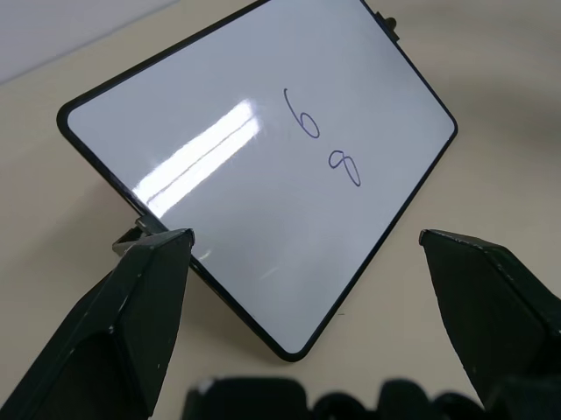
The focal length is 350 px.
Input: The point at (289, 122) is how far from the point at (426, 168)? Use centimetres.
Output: 14.4 centimeters
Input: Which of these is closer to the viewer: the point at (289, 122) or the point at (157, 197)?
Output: The point at (157, 197)
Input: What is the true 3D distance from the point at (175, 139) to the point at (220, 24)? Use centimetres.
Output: 9.6 centimeters
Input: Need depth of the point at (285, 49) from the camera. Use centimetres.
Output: 25.7 centimeters
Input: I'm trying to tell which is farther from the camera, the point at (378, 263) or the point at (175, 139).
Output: The point at (378, 263)
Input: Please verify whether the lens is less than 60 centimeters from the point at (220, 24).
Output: Yes
